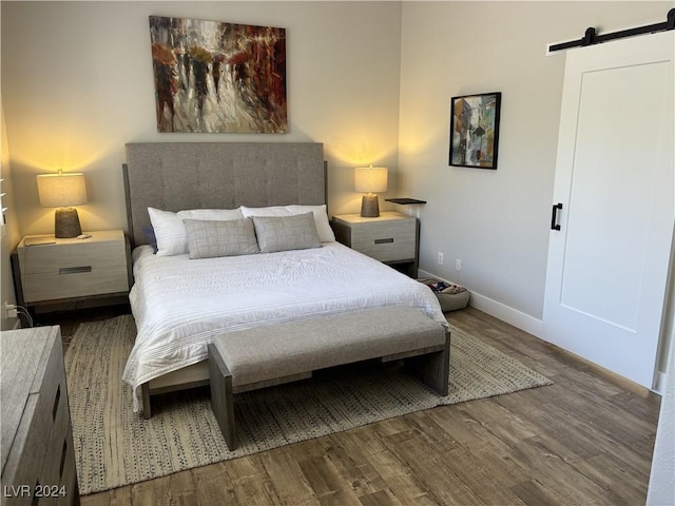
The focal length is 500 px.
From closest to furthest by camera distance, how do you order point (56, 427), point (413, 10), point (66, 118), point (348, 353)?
point (56, 427) < point (348, 353) < point (66, 118) < point (413, 10)

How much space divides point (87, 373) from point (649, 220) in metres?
3.50

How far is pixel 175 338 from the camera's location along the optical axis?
2588 millimetres

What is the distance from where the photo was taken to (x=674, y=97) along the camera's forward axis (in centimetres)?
266

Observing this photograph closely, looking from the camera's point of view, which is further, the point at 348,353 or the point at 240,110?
the point at 240,110

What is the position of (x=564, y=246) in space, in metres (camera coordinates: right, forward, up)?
(1.55, 3.42, 0.05)

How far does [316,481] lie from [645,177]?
2.43 meters

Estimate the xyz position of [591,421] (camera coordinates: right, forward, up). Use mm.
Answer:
(1348, 2664, -894)

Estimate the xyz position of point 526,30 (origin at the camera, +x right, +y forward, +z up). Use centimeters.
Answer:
(135, 359, 160)

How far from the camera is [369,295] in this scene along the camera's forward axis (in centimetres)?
304

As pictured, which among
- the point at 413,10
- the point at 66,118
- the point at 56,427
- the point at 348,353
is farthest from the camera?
the point at 413,10

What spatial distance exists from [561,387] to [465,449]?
95cm

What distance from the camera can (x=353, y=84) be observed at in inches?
195

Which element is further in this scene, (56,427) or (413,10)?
(413,10)

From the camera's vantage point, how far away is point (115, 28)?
4.06 m

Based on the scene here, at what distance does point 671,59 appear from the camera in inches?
104

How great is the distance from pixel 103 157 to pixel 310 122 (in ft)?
6.17

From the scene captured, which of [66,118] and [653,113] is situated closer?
[653,113]

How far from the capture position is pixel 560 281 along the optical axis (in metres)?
3.48

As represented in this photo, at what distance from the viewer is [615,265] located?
308cm

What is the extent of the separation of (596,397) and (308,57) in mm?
3699

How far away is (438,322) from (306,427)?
959 mm

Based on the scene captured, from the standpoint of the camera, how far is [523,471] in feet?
7.41
